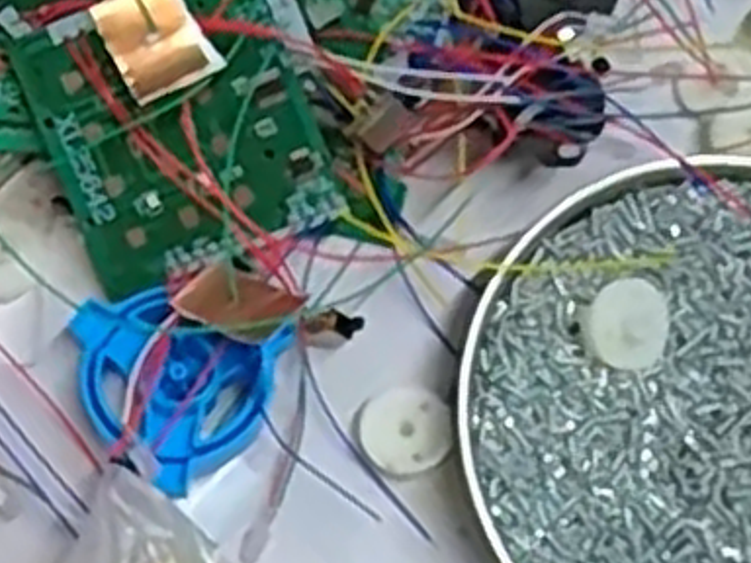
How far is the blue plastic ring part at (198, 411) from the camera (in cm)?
32.4
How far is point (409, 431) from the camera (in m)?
0.328
